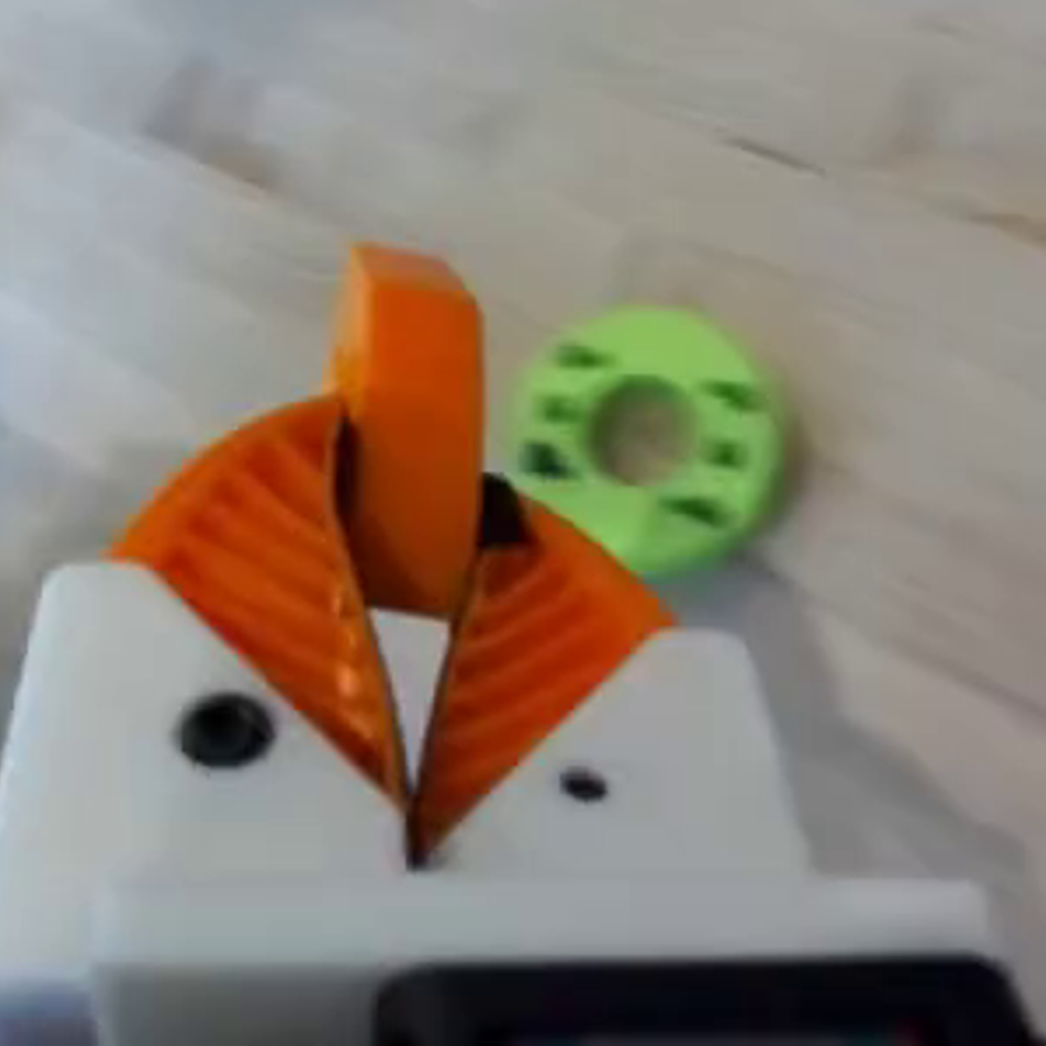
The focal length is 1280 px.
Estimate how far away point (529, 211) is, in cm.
47.7
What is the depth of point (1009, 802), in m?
0.355
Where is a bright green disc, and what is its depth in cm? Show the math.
Position in the image: (645, 358)
Edges: (544, 357), (770, 516)
Apparent span = sqrt((770 - 544)**2 + (516 - 357)**2) = 276 px
Physical span ~ 8.9 cm
Distance from the camera = focal length * physical span / apparent span = 1280 * 8.9 / 276 = 41.3 cm
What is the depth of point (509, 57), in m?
0.503
